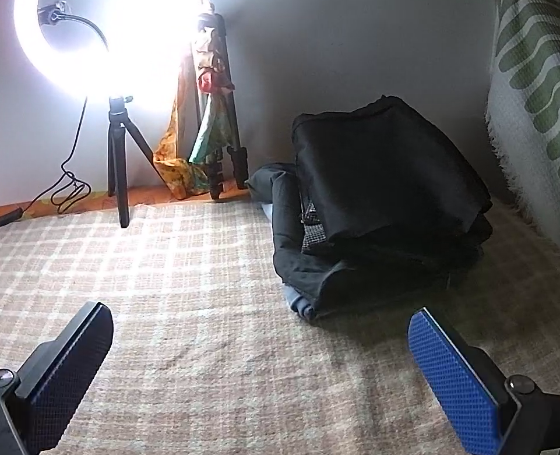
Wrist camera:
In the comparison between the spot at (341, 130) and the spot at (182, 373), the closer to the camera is the spot at (182, 373).
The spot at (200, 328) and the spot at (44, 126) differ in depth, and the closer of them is the spot at (200, 328).
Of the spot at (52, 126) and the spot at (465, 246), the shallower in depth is the spot at (465, 246).
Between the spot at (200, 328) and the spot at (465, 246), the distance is 29.3 cm.
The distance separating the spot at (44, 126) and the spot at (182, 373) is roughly 49.5 cm.
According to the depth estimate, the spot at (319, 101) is 60.9 cm from the camera.
